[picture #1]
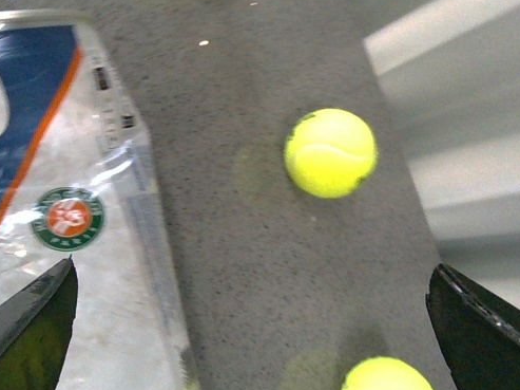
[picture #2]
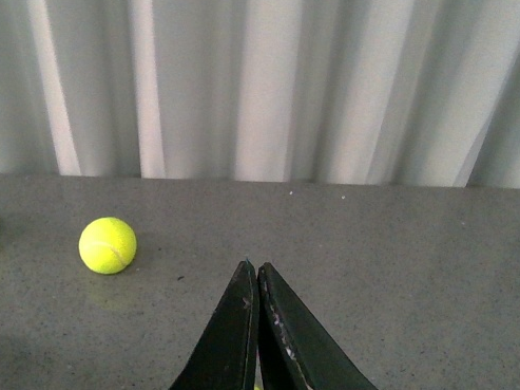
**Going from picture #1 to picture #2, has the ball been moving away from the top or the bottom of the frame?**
the top

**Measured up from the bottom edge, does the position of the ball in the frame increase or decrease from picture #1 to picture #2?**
decrease

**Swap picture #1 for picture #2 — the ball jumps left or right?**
left

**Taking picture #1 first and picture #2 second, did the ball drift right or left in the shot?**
left

